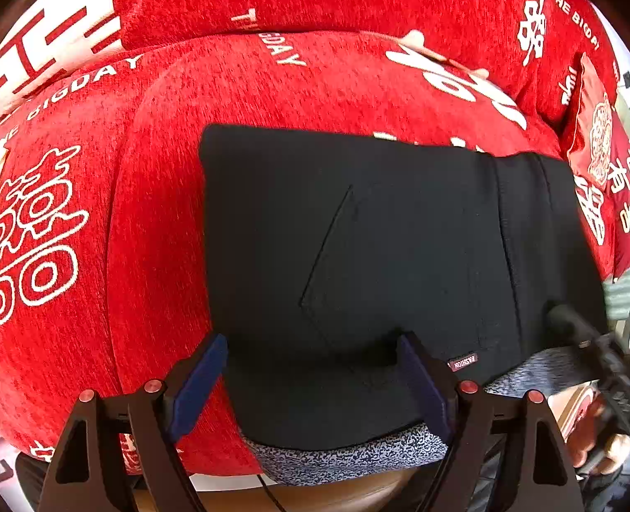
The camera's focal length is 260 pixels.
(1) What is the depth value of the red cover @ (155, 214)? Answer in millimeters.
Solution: Somewhere near 164 millimeters.
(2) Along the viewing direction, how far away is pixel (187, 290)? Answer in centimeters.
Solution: That's 15.4 centimeters.
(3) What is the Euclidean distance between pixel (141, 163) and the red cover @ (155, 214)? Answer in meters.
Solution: Best guess: 0.062 meters.
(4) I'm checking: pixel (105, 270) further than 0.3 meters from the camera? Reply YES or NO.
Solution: NO
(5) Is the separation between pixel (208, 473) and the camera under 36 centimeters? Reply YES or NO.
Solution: YES
